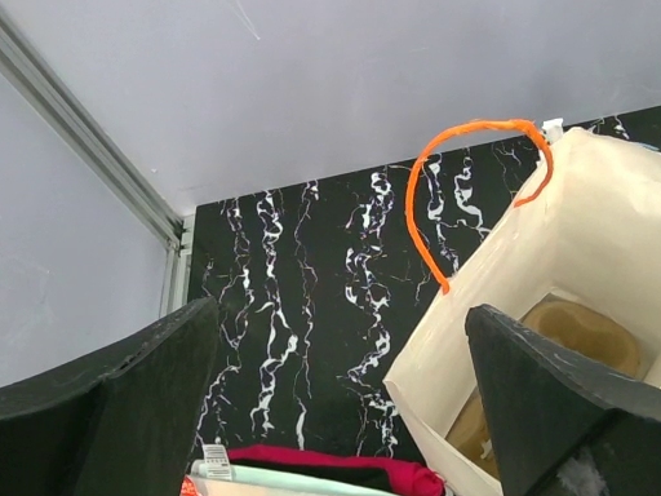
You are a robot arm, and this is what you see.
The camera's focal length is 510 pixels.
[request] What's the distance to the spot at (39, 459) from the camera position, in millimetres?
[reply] approximately 66mm
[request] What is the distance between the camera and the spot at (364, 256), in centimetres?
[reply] approximately 62.7cm
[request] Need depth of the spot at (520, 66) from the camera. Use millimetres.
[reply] approximately 577mm
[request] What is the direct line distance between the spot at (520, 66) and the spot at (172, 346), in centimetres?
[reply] approximately 57.8cm
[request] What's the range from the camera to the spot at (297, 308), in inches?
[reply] approximately 24.1in
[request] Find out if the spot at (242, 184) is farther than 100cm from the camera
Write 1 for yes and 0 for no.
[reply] 0
